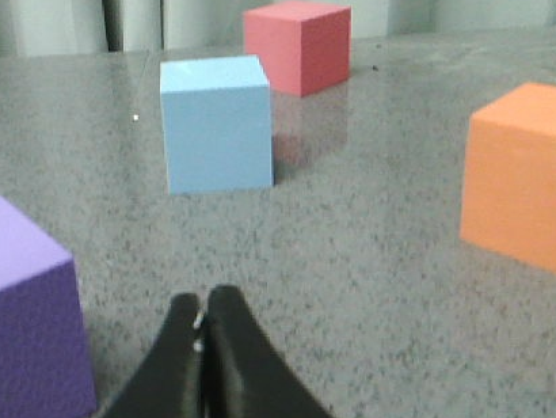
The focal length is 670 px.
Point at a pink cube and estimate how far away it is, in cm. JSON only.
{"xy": [300, 38], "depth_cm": 50.5}
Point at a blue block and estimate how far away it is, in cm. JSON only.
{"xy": [214, 98], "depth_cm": 36.1}
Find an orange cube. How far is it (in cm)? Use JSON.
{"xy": [552, 152], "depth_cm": 27.2}
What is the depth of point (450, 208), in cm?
34.6
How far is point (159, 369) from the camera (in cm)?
8.6
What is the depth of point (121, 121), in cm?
49.9
